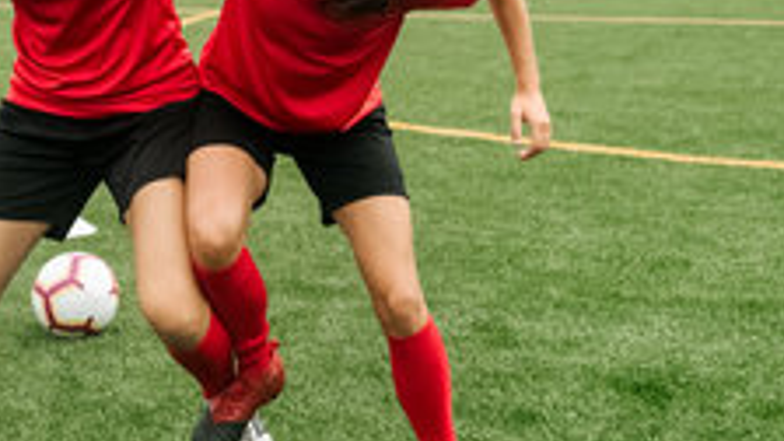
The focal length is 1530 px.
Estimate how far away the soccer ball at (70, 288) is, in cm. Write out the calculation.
Edges: (30, 293), (120, 293)
True span ≈ 28.7 cm
Apparent span = 120 − 30 = 90 px
Distance from the camera = focal length × true span / apparent span = 1530 × 28.7 / 90 = 487.9 cm
